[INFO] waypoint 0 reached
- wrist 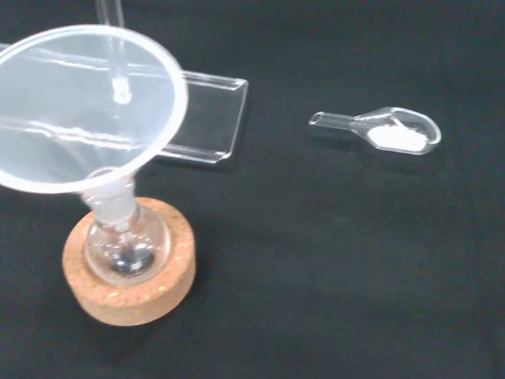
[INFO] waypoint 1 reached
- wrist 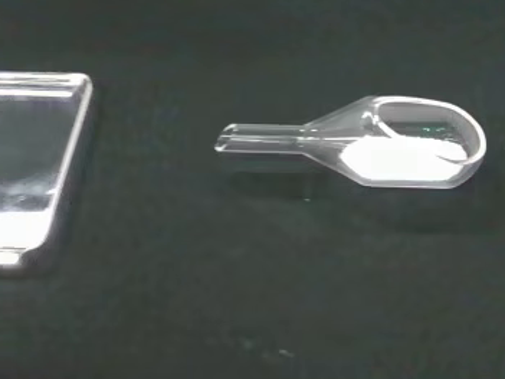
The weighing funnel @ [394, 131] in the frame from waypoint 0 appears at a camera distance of 402 mm.
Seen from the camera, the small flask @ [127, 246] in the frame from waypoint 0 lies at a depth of 284 mm.
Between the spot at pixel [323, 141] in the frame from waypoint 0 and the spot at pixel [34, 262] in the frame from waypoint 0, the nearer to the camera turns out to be the spot at pixel [34, 262] in the frame from waypoint 0.
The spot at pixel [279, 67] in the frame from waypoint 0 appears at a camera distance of 470 mm.
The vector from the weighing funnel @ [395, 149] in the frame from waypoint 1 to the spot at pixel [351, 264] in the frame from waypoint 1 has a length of 49 mm.
